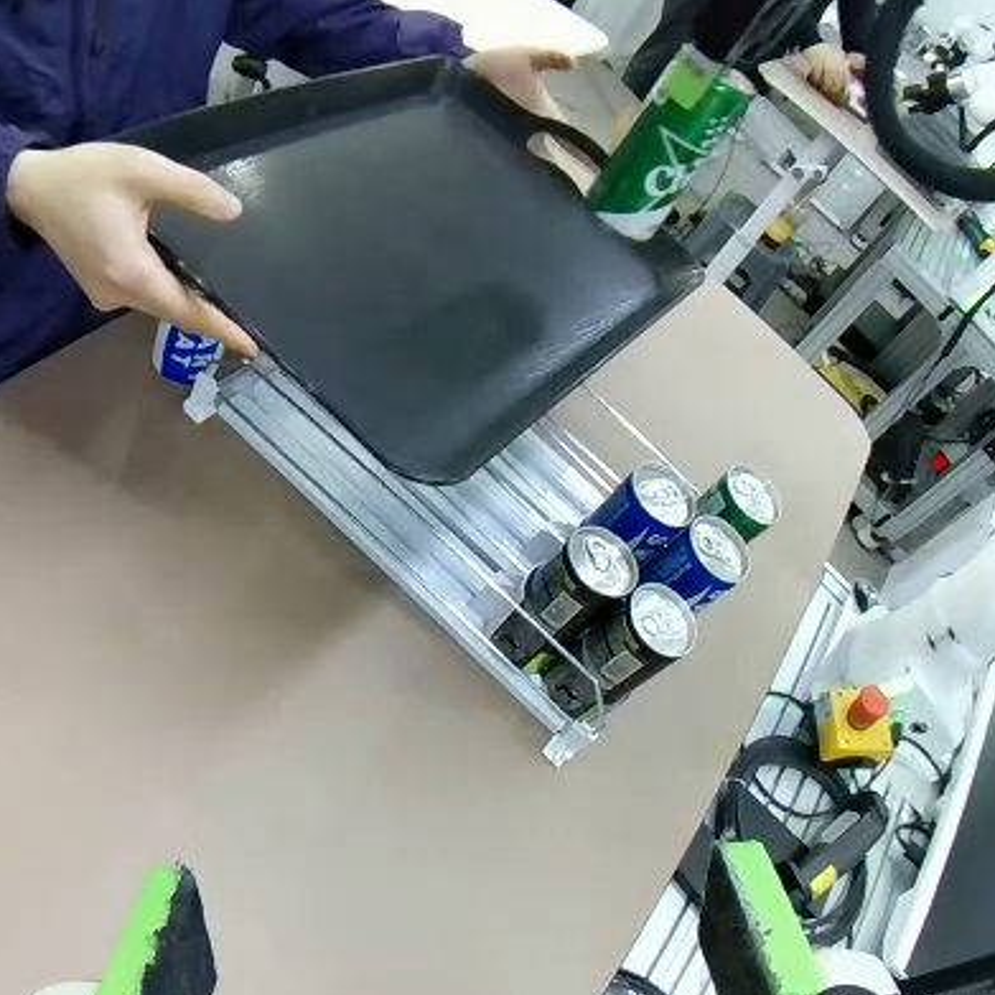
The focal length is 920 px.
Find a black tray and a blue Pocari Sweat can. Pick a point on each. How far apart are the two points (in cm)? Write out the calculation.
Black tray: at (423, 271), depth ~ 55.9 cm
Blue Pocari Sweat can: at (645, 512), depth ~ 59.1 cm
Offset in the image plane ~ 21.1 cm
Depth offset = 59.1 - 55.9 = 3.2 cm
Distance = sqrt(offset in the image plane**2 + depth offset**2) = sqrt(21.1**2 + 3.2**2) = 21.3 cm
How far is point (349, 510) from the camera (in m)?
0.665
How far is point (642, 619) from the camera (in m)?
0.562
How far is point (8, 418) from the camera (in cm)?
60.5
